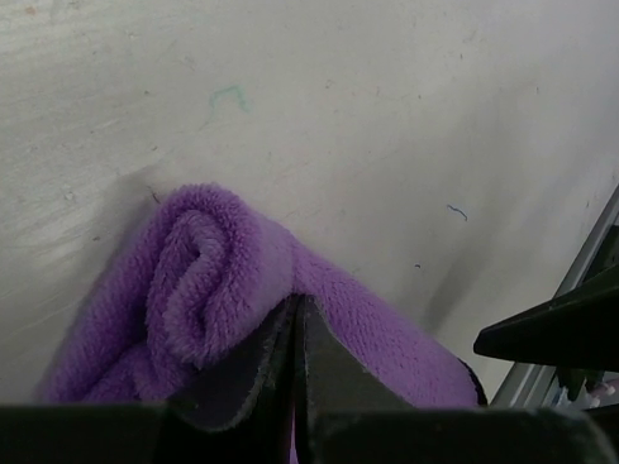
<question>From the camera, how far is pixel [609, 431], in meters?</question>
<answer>about 0.146 m</answer>
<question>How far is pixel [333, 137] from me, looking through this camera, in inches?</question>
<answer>about 6.9 in</answer>
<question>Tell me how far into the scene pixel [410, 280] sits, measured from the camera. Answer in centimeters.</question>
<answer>about 22.2 cm</answer>
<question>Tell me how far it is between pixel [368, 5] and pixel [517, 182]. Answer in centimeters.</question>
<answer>about 17.3 cm</answer>
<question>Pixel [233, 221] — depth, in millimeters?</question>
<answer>about 123 mm</answer>
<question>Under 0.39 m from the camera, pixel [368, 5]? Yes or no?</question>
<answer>yes</answer>
